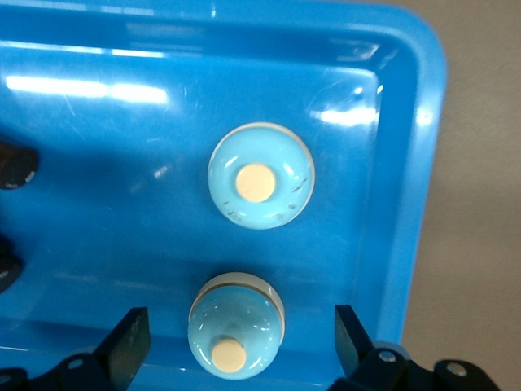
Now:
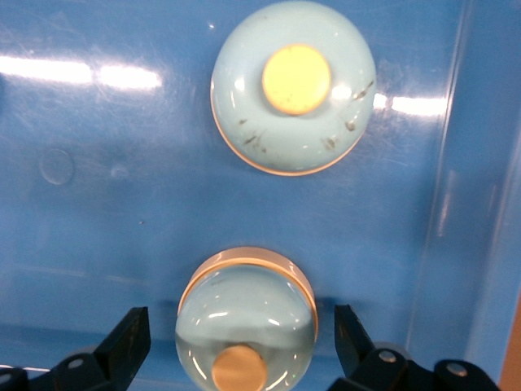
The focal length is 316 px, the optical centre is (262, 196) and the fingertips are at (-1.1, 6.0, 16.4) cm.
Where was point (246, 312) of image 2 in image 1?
[233, 317]
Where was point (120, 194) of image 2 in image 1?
[146, 236]
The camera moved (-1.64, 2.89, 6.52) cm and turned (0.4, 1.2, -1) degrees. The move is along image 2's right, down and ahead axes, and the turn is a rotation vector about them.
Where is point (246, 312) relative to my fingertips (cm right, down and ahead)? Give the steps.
In image 1: (233, 317)
Lens distortion: small
Without the rotation = (233, 317) rotated by (-0.4, -1.2, 1) degrees = (224, 319)
Shift in x = 224 - 246 = -22 px
Pixels from centre = 224 - 262 = -38 px
Depth = (focal length * move right - pixels from centre * move ahead) / shift = (316 * (-1.64) - (-38) * 6.52) / (-22) = (-518.24 - (-247.76)) / (-22) = -270.48 / (-22) = 12.3 cm
Right of the camera = (x - centre x) * depth / focal length = (246 - 262) * 12.3 / 316 = -0.6 cm
Down from the camera = (y - centre y) * depth / focal length = (312 - 196) * 12.3 / 316 = 4.5 cm
From the fingertips = (right, down, depth) - fingertips = (-0.6, 4.5, 12.3) - (-1.1, 6.0, 16.4) = (0.5, -1.5, -4.1) cm
Between the fingers? no
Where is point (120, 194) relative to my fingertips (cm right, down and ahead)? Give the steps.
In image 1: (146, 236)
Lens distortion: small
Without the rotation = (146, 236) rotated by (-0.4, -1.2, 1) degrees = (138, 236)
Shift in y = 236 - 194 = 42 px
Pixels from centre = 236 - 196 = 40 px
Depth = (focal length * move down - pixels from centre * move ahead) / shift = (316 * 2.89 - 40 * 6.52) / 42 = (913.24 - 260.8) / 42 = 652.44 / 42 = 15.5 cm
Right of the camera = (x - centre x) * depth / focal length = (120 - 262) * 15.5 / 316 = -7.0 cm
Down from the camera = (y - centre y) * depth / focal length = (194 - 196) * 15.5 / 316 = -0.1 cm
From the fingertips = (right, down, depth) - fingertips = (-7.0, -0.1, 15.5) - (-1.1, 6.0, 16.4) = (-5.9, -6.1, -0.9) cm
Between the fingers? no
